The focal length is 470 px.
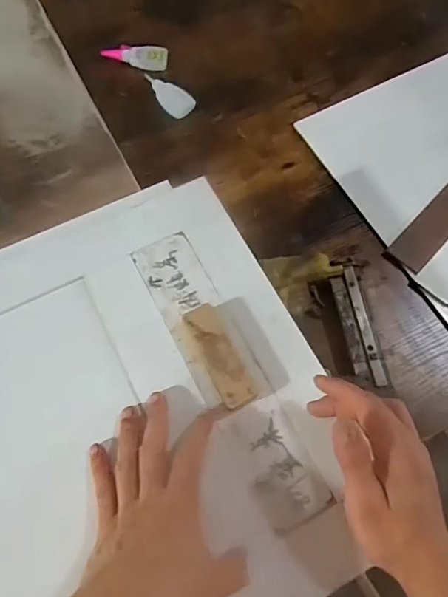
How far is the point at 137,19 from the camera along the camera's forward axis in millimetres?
767

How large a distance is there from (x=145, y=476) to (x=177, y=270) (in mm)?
192

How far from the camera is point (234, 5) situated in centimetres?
78.3

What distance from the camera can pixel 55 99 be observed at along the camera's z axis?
28.23 inches

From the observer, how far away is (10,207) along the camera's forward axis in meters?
0.649

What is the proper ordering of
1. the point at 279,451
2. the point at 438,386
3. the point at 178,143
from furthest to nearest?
the point at 178,143, the point at 438,386, the point at 279,451

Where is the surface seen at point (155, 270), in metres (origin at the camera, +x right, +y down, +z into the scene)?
(-0.067, -0.027, 0.462)

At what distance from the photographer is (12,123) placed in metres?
0.710

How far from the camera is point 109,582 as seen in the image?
292 mm

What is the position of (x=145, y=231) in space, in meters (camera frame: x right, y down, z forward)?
(-0.081, -0.069, 0.486)

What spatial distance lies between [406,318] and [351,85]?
1.251 ft

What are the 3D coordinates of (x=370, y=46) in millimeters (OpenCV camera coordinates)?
(233, -402, 753)

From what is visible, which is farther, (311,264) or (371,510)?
(311,264)

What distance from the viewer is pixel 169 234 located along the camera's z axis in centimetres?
48.4

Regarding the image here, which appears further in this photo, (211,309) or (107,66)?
(107,66)

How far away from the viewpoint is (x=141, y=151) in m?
0.684

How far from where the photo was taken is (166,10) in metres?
0.775

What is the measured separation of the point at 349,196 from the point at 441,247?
0.139m

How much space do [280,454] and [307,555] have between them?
77 mm

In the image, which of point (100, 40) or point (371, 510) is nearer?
point (371, 510)

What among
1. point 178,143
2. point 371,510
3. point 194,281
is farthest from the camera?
point 178,143

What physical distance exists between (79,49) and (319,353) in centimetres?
59.9

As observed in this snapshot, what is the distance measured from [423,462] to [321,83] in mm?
594
